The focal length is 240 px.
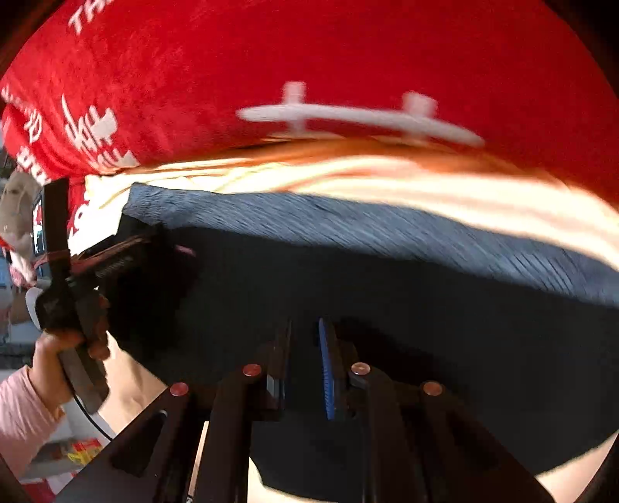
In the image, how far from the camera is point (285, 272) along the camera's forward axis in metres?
0.161

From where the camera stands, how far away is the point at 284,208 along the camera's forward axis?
0.172 meters

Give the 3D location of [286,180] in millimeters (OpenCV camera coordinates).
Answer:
(-14, -62, 176)

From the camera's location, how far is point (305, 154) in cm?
16.8

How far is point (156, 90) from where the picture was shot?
135 millimetres

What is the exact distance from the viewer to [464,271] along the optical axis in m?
0.124

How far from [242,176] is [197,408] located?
0.178 meters

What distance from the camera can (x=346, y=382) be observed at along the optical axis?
79 mm

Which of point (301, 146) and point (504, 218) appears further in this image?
point (301, 146)

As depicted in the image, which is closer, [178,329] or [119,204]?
[178,329]

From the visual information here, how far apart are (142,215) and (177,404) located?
0.245 meters

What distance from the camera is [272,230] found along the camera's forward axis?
6.73 inches

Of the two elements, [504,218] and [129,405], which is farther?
[129,405]

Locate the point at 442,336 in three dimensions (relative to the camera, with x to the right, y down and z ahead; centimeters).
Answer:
(8.3, 4.5, 12.1)

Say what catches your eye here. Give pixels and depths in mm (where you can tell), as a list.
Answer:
- pants (426,329): 125 mm
- pink sleeve (19,418)
- red blanket (348,58)

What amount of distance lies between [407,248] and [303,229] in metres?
0.071

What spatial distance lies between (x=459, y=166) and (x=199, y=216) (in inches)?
8.41

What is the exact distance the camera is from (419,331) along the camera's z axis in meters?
0.126
